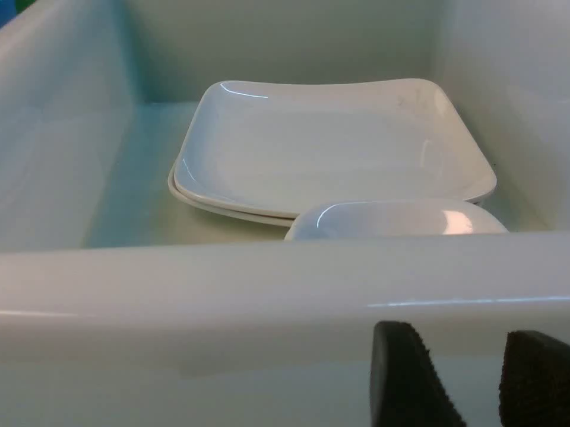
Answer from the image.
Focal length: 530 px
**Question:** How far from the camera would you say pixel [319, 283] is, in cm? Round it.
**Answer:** 14 cm.

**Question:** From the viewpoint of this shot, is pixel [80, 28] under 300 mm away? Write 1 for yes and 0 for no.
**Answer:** 0

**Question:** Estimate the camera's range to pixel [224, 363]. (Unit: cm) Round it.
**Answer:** 14 cm.

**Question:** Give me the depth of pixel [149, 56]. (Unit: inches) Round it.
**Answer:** 22 in.

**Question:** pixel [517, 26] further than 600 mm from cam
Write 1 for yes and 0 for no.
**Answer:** 0

